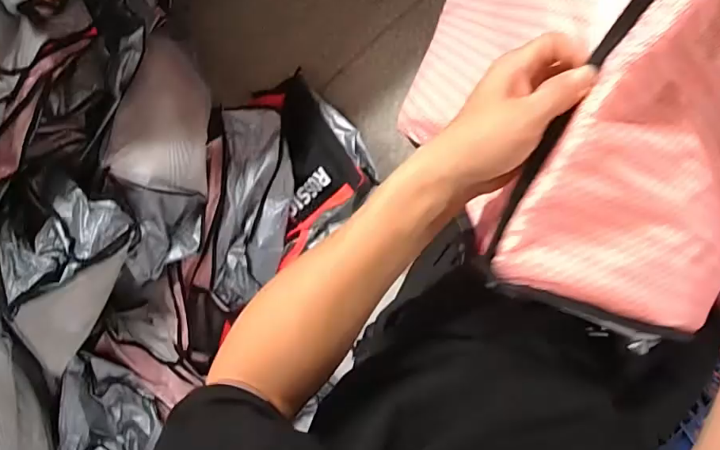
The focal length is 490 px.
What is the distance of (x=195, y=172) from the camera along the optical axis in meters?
0.925

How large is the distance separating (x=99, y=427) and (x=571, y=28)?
1.134 meters

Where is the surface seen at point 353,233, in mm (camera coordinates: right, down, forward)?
(-5, 6, 344)

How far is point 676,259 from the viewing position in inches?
12.71

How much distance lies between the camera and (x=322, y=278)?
0.341 meters

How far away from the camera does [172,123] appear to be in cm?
88.6

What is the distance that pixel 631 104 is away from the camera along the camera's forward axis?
0.953 ft

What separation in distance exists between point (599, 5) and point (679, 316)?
272 millimetres

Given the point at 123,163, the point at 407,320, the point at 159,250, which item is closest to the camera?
the point at 407,320

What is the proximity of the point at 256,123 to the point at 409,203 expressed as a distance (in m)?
0.790

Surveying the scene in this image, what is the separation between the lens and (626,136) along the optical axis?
0.964 feet

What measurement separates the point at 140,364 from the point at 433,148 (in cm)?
92.0

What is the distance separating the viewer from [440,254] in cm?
49.5

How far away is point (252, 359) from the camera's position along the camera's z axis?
1.104ft

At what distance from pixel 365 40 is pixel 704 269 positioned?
2.992 feet

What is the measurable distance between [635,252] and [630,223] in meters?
0.025

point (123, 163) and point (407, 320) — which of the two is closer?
point (407, 320)

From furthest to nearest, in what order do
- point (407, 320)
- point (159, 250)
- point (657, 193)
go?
point (159, 250), point (407, 320), point (657, 193)

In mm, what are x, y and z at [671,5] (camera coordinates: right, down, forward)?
(199, -146, 246)

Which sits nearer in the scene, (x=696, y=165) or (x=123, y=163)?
(x=696, y=165)

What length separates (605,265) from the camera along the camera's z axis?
32.6 cm

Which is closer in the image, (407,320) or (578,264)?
(578,264)

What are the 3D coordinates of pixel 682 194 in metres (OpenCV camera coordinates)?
(0.247, -0.022, 0.314)
